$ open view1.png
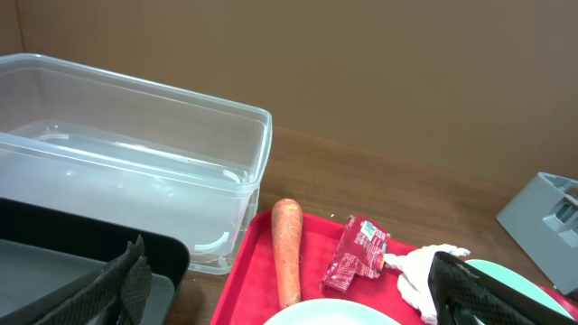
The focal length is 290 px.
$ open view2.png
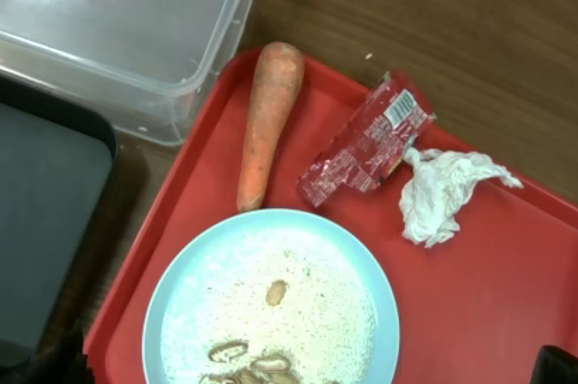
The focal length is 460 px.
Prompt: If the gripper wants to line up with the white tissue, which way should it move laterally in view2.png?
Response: Right

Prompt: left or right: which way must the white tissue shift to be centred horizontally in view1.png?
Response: Left

